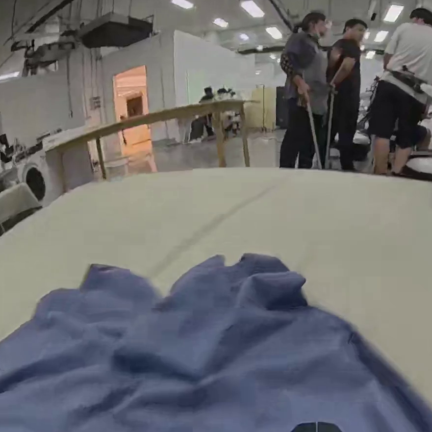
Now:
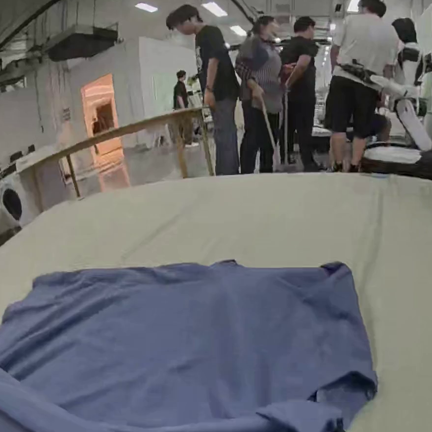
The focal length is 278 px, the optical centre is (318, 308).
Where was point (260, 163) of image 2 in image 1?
[299, 165]
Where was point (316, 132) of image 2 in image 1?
[356, 138]
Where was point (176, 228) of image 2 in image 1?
[241, 218]
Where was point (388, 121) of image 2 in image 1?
[428, 133]
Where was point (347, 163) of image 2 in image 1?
[389, 172]
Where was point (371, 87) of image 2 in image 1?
[417, 97]
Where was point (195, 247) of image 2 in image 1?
[277, 244]
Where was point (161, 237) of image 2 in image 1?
[223, 227]
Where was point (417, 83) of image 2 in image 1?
out of view
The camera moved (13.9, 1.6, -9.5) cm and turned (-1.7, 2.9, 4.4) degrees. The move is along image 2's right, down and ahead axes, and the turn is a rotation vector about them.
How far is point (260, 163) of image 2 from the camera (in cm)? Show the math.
Same point in image 1: (299, 165)
Lens distortion: too large to triangulate
Estimated depth ≈ 210.2 cm
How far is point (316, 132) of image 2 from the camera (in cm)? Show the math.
Same point in image 1: (356, 138)
Lens distortion: too large to triangulate
Estimated depth ≈ 234.3 cm
